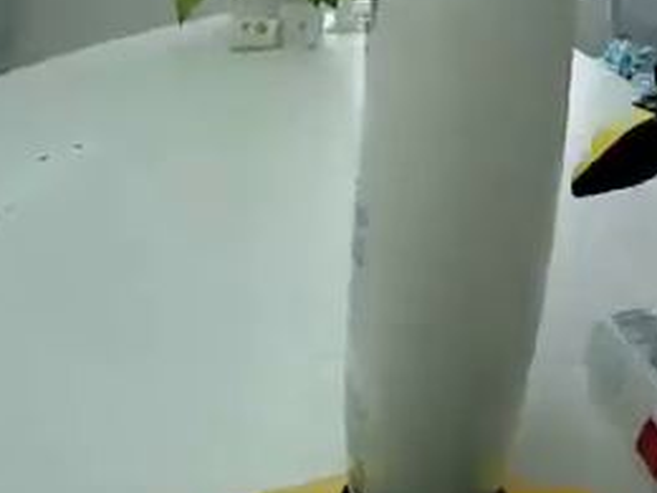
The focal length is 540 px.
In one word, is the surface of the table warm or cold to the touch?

Unknown

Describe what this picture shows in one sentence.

A tall white cylindrical object stands close to the camera over a pale tabletop, with a black and yellow item and a clear container at the right and some green leaves at the top.

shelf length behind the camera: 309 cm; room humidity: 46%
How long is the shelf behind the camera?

The shelf behind the camera is 309 cm long.

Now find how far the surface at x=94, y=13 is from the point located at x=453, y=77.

approx 282.2cm

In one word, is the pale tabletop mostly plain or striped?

Plain

